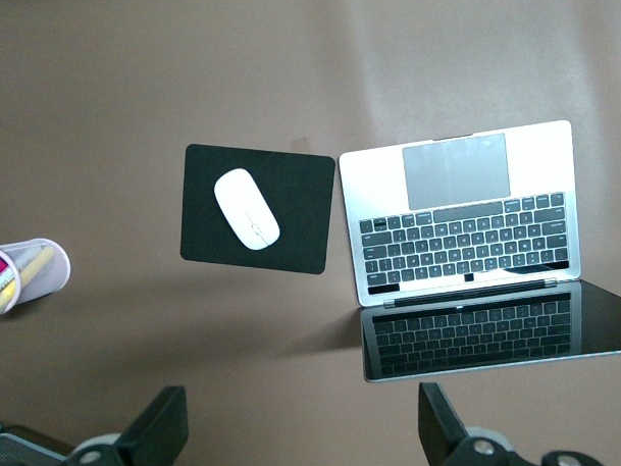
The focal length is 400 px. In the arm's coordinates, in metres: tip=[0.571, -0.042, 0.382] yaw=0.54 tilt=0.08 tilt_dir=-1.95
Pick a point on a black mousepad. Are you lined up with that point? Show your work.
Black mousepad: pixel (295, 214)
Going straight down, the gripper lands at: (340, 251)
Error right in the image ~ -0.062 m
Error up in the image ~ 0.051 m
Image right, in the arm's axes = (cos(yaw), sin(yaw)) = (cos(0.54), sin(0.54)) = (0.858, 0.514)
Image up, in the arm's axes = (-sin(yaw), cos(yaw)) = (-0.514, 0.858)
Move = error right * image right + error up * image up = -0.062 * (0.858, 0.514) + 0.051 * (-0.514, 0.858) = (-0.079, 0.012) m
Goal = tip + move = (0.571, -0.042) + (-0.079, 0.012) = (0.492, -0.030) m
Distance to move = sqrt((-0.079)**2 + 0.012**2) = 0.080 m
Lined up (within 0.02 m)? 0.080 >= 0.02, so no
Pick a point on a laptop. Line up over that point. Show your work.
Laptop: pixel (465, 235)
Going straight down, the gripper lands at: (340, 251)
Error right in the image ~ 0.168 m
Error up in the image ~ 0.022 m
Image right, in the arm's axes = (cos(yaw), sin(yaw)) = (cos(0.54), sin(0.54)) = (0.858, 0.514)
Image up, in the arm's axes = (-sin(yaw), cos(yaw)) = (-0.514, 0.858)
Move = error right * image right + error up * image up = 0.168 * (0.858, 0.514) + 0.022 * (-0.514, 0.858) = (0.133, 0.105) m
Goal = tip + move = (0.571, -0.042) + (0.133, 0.105) = (0.704, 0.063) m
Distance to move = sqrt(0.133**2 + 0.105**2) = 0.169 m
Lined up to begin with (within 0.02 m)? 0.169 >= 0.02, so no
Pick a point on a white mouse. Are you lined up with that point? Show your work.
White mouse: pixel (246, 208)
Going straight down, the gripper lands at: (340, 251)
Error right in the image ~ -0.122 m
Error up in the image ~ 0.061 m
Image right, in the arm's axes = (cos(yaw), sin(yaw)) = (cos(0.54), sin(0.54)) = (0.858, 0.514)
Image up, in the arm's axes = (-sin(yaw), cos(yaw)) = (-0.514, 0.858)
Move = error right * image right + error up * image up = -0.122 * (0.858, 0.514) + 0.061 * (-0.514, 0.858) = (-0.136, -0.010) m
Goal = tip + move = (0.571, -0.042) + (-0.136, -0.010) = (0.435, -0.052) m
Distance to move = sqrt((-0.136)**2 + (-0.010)**2) = 0.136 m
Lined up (within 0.02 m)? 0.136 >= 0.02, so no
